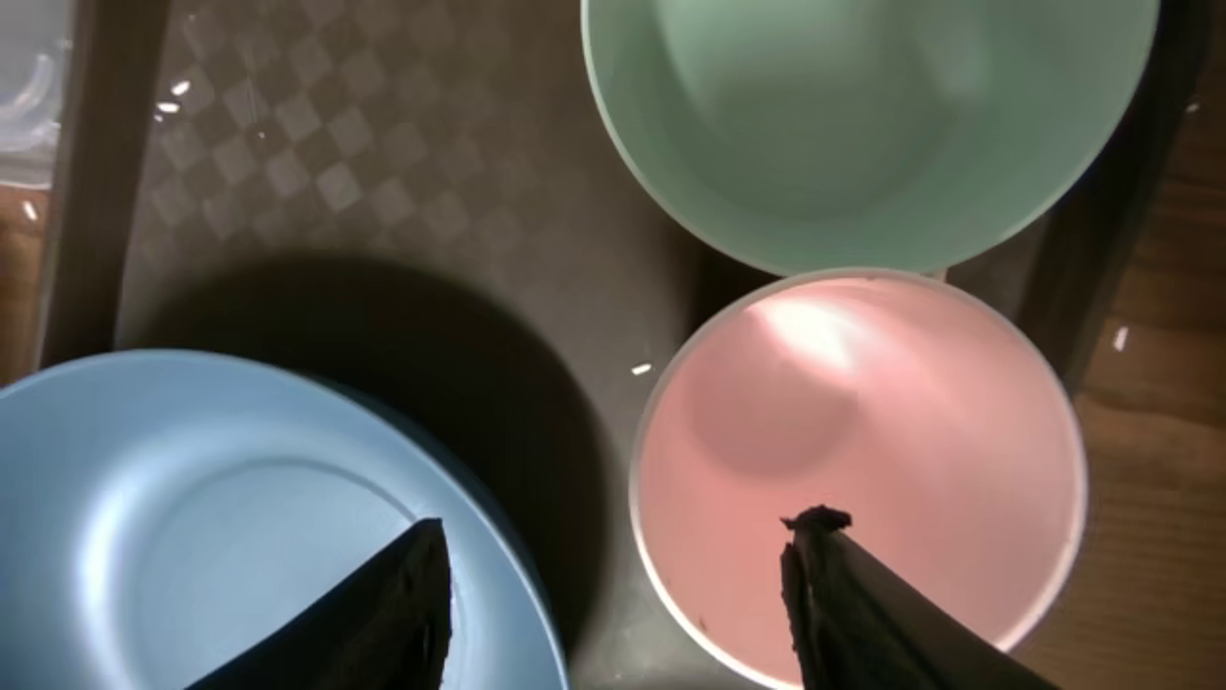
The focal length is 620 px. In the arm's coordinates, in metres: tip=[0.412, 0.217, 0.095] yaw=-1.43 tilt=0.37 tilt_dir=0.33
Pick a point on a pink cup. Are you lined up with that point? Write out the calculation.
Pink cup: at (857, 395)
Spot straight below the gripper: (632, 431)
Gap right in the picture ≈ 0.067 m
Gap up in the picture ≈ 0.014 m
Picture right, in the arm's axes = (cos(yaw), sin(yaw)) = (cos(-1.43), sin(-1.43)) = (0.140, -0.990)
Picture up, in the arm's axes = (-sin(yaw), cos(yaw)) = (0.990, 0.140)
Move = gap right × picture right + gap up × picture up = 0.067 × (0.140, -0.990) + 0.014 × (0.990, 0.140) = (0.023, -0.064) m
Target = tip + move = (0.412, 0.217) + (0.023, -0.064) = (0.435, 0.153) m
Distance to move = √(0.023² + (-0.064)²) = 0.068 m
Lined up (within 0.02 m)? 0.068 ≥ 0.02, so no
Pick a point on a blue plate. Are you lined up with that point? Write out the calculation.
Blue plate: at (211, 485)
Spot straight below the gripper: (632, 431)
Gap right in the picture ≈ -0.142 m
Gap up in the picture ≈ -0.021 m
Picture right, in the arm's axes = (cos(yaw), sin(yaw)) = (cos(-1.43), sin(-1.43)) = (0.140, -0.990)
Picture up, in the arm's axes = (-sin(yaw), cos(yaw)) = (0.990, 0.140)
Move = gap right × picture right + gap up × picture up = -0.142 × (0.140, -0.990) + (-0.021) × (0.990, 0.140) = (-0.041, 0.138) m
Target = tip + move = (0.412, 0.217) + (-0.041, 0.138) = (0.371, 0.355) m
Distance to move = √((-0.041)² + 0.138²) = 0.144 m
Lined up (within 0.02 m)? 0.144 ≥ 0.02, so no
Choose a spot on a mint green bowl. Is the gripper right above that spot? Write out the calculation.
Mint green bowl: at (853, 133)
Spot straight below the gripper: (632, 431)
Gap right in the picture ≈ 0.064 m
Gap up in the picture ≈ 0.091 m
Picture right, in the arm's axes = (cos(yaw), sin(yaw)) = (cos(-1.43), sin(-1.43)) = (0.140, -0.990)
Picture up, in the arm's axes = (-sin(yaw), cos(yaw)) = (0.990, 0.140)
Move = gap right × picture right + gap up × picture up = 0.064 × (0.140, -0.990) + 0.091 × (0.990, 0.140) = (0.099, -0.051) m
Target = tip + move = (0.412, 0.217) + (0.099, -0.051) = (0.511, 0.166) m
Distance to move = √(0.099² + (-0.051)²) = 0.111 m
Lined up (within 0.02 m)? 0.111 ≥ 0.02, so no
